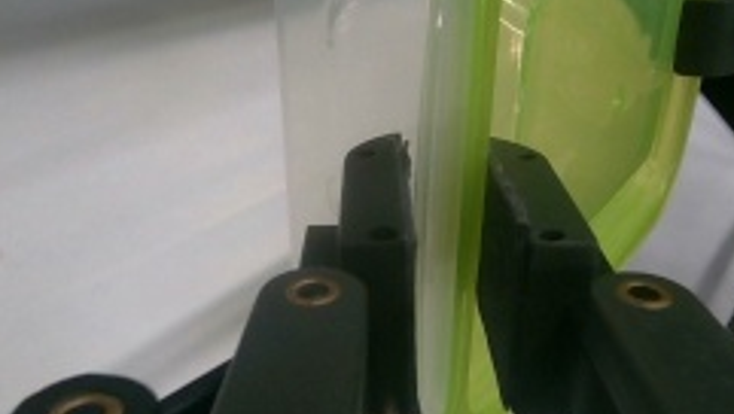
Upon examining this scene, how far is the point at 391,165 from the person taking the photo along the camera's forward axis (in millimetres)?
103

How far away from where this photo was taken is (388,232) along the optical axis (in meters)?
0.085

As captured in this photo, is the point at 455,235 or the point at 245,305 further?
the point at 245,305

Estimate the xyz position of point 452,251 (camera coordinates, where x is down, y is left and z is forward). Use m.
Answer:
(0.007, -0.013, 0.100)

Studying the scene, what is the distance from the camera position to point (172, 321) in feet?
0.670

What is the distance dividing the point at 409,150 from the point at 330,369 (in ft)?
0.179

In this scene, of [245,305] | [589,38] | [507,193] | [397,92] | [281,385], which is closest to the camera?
[281,385]

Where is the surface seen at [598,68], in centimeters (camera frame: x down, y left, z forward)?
(-4.0, -6.6, 18.6)

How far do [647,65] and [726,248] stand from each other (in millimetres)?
285

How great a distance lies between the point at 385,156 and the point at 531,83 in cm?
8.5

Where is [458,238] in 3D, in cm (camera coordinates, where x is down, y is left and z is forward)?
(0.5, -1.4, 9.9)

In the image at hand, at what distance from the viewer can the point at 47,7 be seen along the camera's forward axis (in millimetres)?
236

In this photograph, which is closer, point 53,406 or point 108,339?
point 53,406

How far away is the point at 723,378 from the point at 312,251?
0.052m

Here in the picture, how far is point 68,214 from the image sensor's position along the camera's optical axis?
20.4 centimetres

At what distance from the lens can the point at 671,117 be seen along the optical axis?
0.679 feet

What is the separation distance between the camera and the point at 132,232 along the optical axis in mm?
211

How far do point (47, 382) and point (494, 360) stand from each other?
5.33 inches

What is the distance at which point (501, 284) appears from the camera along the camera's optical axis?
0.090 m

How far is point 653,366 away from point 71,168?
19.3 centimetres

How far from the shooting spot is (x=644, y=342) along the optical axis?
67mm

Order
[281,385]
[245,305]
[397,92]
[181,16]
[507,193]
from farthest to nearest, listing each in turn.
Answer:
[181,16] → [245,305] → [397,92] → [507,193] → [281,385]

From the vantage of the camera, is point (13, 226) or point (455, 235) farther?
point (13, 226)
